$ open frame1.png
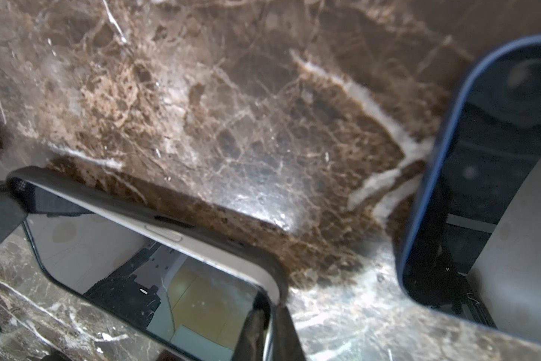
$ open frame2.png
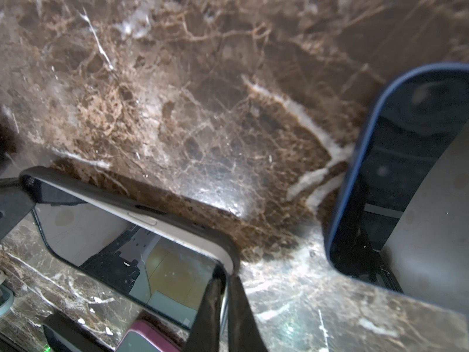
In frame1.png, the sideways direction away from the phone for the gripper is left.
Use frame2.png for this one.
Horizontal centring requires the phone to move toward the left.
